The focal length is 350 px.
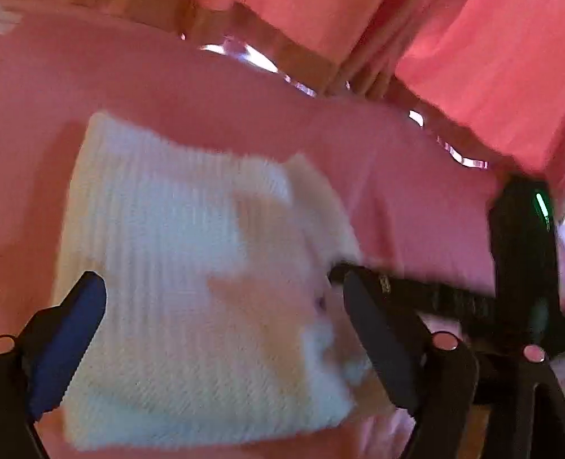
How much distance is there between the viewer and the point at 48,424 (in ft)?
0.532

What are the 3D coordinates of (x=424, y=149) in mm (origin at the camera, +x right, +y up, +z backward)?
(313, 161, -701)

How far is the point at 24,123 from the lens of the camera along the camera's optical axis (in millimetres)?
273

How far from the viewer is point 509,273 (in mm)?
178

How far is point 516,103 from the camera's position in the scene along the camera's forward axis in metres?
0.664

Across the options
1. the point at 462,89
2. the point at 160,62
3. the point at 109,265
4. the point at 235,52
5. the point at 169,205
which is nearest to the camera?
the point at 109,265

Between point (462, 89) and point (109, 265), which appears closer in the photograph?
point (109, 265)

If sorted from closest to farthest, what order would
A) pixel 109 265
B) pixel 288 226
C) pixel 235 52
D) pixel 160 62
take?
pixel 109 265
pixel 288 226
pixel 160 62
pixel 235 52

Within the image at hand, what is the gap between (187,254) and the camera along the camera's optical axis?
24.9cm

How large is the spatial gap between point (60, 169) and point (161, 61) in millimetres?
260

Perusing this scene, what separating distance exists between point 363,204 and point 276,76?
0.277m

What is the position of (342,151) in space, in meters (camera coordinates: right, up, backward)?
(0.097, 0.119, -0.533)

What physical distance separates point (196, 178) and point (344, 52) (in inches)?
15.42

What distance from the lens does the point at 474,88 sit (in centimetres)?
66.5

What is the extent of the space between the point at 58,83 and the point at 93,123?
0.456 feet

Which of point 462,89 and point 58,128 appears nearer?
point 58,128

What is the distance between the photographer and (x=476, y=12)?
53.1 centimetres

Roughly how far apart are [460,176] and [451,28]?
0.328 metres

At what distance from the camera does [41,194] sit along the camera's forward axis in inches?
9.73

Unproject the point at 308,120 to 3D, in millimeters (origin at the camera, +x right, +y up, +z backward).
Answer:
(44, 172, -536)

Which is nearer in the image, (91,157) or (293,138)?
(91,157)

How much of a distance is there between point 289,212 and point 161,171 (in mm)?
127

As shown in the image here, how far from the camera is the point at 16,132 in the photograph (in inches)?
10.35
